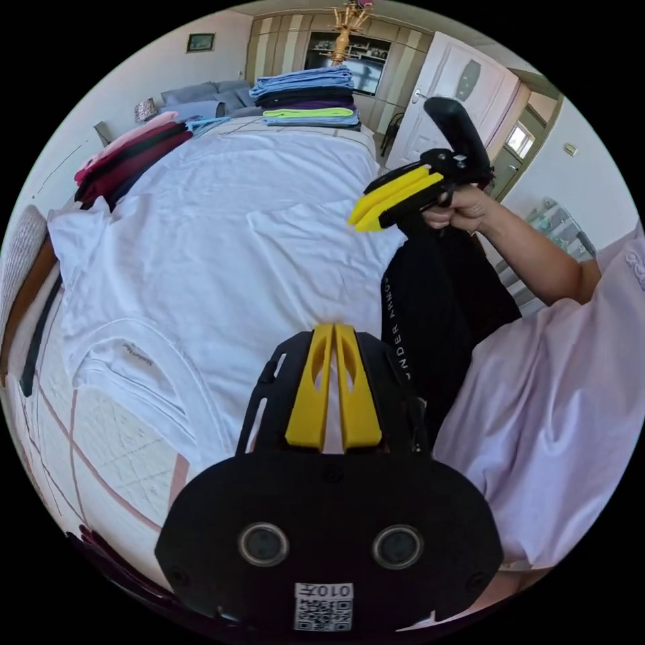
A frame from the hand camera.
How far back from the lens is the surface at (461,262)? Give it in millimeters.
313

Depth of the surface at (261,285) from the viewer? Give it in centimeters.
17.6

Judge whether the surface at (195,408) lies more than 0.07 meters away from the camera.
yes

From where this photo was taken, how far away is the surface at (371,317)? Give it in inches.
7.9

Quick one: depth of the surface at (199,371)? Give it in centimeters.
13.4

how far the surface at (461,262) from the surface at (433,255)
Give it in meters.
0.076

